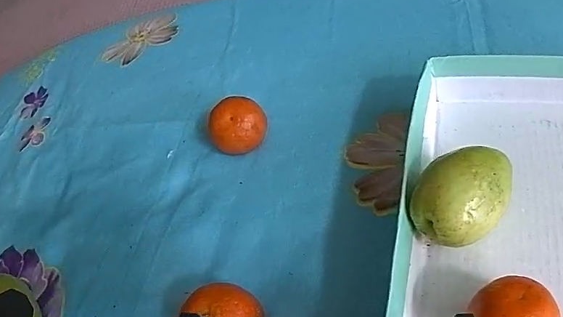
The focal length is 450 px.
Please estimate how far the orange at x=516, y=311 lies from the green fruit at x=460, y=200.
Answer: 4.9 centimeters
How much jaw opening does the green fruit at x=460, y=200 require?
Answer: 3.7 centimeters
